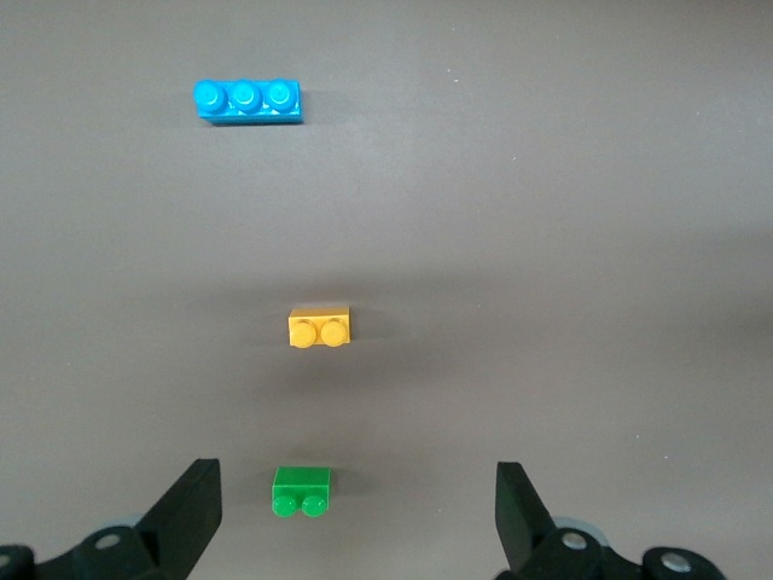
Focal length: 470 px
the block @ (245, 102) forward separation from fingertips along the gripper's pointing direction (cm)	28.1
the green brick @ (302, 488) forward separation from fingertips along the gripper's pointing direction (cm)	34.3
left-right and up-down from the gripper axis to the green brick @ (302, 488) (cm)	8.9 left, 18.5 down
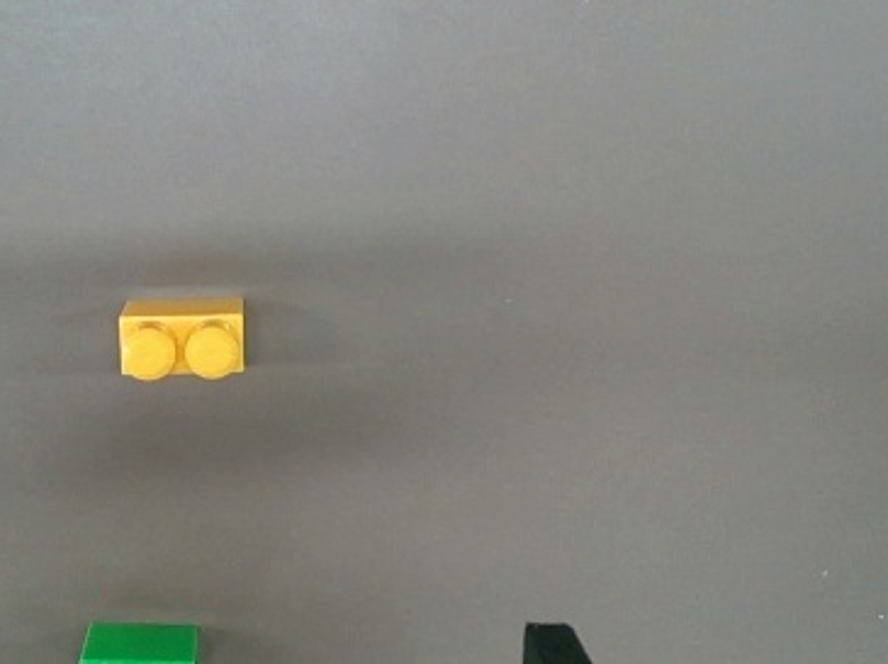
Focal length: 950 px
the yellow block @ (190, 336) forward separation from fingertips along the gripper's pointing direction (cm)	30.4
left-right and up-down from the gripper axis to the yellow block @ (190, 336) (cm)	4.9 left, 1.1 up
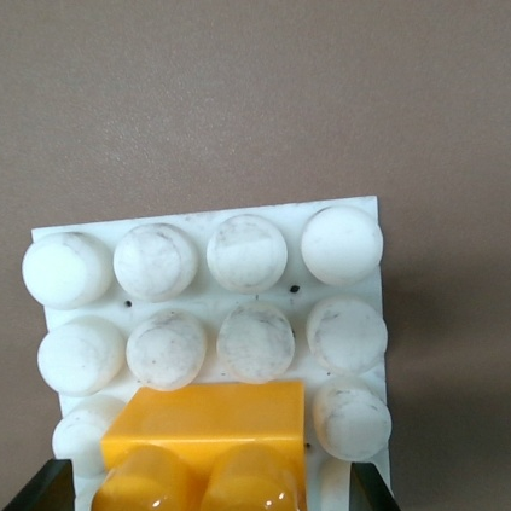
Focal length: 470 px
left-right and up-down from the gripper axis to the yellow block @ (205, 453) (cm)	0.1 left, 1.7 up
